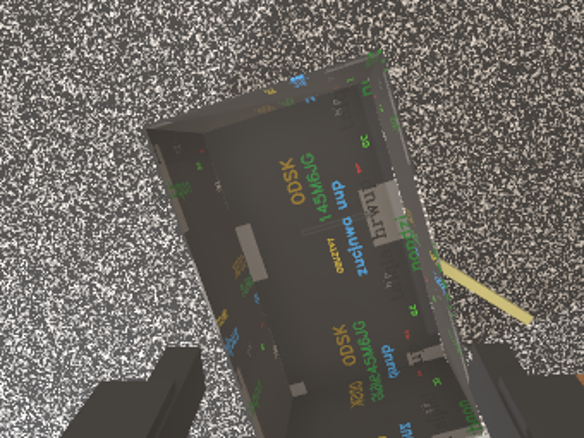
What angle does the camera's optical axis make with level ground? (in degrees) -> approximately 79 degrees
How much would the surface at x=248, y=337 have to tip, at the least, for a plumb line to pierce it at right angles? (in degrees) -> approximately 90 degrees
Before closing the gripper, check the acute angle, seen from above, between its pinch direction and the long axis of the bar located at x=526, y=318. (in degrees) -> approximately 33 degrees
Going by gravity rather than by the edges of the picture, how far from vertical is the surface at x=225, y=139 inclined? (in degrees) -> approximately 90 degrees
